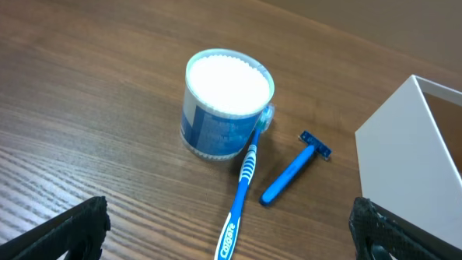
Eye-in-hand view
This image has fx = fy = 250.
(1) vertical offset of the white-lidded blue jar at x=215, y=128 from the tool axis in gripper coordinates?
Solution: 3.3 cm down
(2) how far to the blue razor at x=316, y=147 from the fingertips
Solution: 22.6 cm
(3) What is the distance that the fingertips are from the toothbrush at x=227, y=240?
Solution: 13.3 cm
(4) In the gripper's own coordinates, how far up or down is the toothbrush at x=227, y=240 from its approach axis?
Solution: 11.1 cm down
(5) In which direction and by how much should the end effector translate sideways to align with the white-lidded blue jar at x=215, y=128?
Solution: 1.3 cm left
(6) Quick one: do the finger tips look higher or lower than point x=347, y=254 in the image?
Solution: higher
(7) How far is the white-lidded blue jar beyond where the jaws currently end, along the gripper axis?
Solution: 12.7 cm
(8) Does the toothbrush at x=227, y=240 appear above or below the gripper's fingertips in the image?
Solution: below
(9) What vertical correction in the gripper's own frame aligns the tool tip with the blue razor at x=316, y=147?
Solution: 8.7 cm down
